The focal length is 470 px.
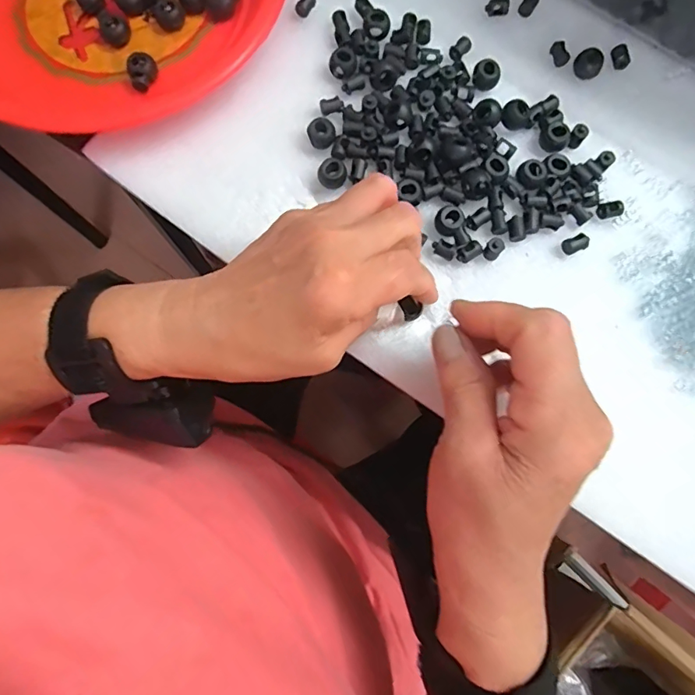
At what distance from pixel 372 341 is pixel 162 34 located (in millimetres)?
244

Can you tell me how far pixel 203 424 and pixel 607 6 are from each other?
1.227 feet

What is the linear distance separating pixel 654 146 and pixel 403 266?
0.206m

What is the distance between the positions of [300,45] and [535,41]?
157mm

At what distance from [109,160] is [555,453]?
29.7 centimetres

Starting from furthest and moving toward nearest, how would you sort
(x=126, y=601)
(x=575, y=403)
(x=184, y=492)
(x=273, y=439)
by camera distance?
1. (x=273, y=439)
2. (x=184, y=492)
3. (x=126, y=601)
4. (x=575, y=403)

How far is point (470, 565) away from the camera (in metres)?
0.197

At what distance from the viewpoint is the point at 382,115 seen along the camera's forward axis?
0.966 ft

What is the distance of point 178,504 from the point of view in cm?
26.3

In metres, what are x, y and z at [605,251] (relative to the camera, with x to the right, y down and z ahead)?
(0.156, -0.058, 0.286)

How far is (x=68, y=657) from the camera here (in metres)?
0.173

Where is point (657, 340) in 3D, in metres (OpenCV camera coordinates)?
(0.180, -0.004, 0.274)

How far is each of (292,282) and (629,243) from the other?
0.699ft

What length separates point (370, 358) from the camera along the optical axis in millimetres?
274

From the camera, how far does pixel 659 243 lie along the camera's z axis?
285 mm

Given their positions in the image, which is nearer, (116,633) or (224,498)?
(116,633)

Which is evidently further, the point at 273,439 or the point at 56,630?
the point at 273,439

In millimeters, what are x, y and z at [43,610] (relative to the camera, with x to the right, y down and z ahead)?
(-114, 98, 176)

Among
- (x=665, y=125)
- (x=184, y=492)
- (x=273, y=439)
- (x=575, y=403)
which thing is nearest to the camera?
(x=575, y=403)

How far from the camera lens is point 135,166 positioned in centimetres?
29.0

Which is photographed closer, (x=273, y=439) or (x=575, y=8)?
(x=575, y=8)

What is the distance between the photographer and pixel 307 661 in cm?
22.7

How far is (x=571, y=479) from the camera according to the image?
0.560ft
